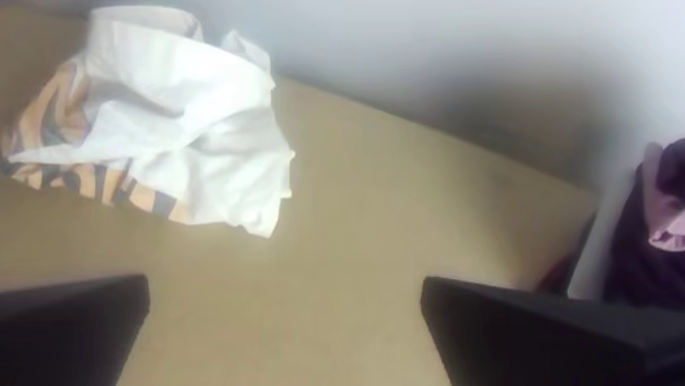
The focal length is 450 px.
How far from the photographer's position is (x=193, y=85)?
1.139 ft

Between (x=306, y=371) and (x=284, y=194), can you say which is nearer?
(x=306, y=371)

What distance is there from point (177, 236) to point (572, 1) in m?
0.517

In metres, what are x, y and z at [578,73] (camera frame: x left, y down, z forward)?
(-0.319, -0.152, 0.522)

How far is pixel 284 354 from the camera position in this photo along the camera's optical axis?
0.320 m

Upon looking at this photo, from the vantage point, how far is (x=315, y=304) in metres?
0.353

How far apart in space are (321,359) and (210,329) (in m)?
0.088

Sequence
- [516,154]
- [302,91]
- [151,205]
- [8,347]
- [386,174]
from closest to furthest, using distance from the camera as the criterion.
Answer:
[8,347]
[151,205]
[386,174]
[302,91]
[516,154]

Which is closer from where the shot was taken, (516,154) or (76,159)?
(76,159)

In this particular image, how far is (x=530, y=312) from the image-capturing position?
70mm

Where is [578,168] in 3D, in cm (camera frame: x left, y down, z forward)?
(-36.2, -3.3, 61.4)

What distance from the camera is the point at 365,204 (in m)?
0.431

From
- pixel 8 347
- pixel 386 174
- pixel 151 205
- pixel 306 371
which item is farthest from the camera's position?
pixel 386 174

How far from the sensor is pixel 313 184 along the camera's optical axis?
0.439 m

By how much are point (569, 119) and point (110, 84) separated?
0.571 m

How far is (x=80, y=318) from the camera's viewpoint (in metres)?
0.071

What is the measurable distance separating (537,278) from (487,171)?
5.58 inches

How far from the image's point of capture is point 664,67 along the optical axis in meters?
0.459

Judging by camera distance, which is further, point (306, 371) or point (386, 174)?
point (386, 174)

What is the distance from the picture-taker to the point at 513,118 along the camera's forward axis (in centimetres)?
60.6

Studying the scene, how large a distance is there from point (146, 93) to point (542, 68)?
483 millimetres

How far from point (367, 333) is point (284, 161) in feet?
0.544

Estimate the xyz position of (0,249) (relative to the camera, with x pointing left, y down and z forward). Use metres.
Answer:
(0.312, 0.057, 0.323)
